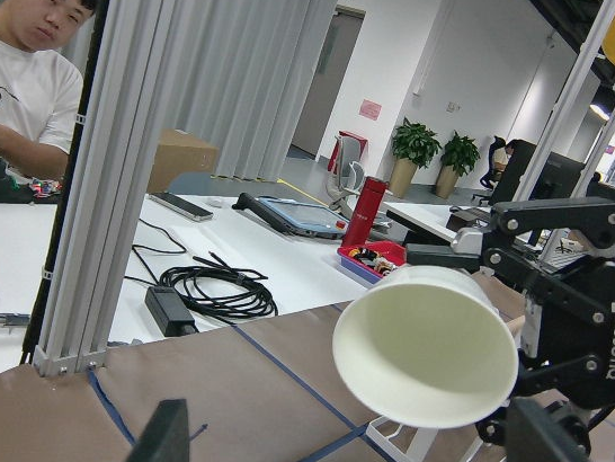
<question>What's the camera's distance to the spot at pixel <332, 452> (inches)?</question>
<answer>22.9 inches.</answer>
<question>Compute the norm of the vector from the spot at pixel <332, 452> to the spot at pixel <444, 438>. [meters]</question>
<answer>About 0.181 meters, straight-line.</answer>
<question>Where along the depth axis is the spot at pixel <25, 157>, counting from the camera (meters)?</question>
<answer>It's about 1.349 meters away.</answer>
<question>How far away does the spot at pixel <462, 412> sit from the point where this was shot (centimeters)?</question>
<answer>It's roughly 29.5 centimeters from the lens.</answer>
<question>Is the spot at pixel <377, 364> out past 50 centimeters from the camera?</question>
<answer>No</answer>
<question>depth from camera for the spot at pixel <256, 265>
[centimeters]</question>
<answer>The spot at pixel <256, 265> sits about 118.5 centimeters away.</answer>
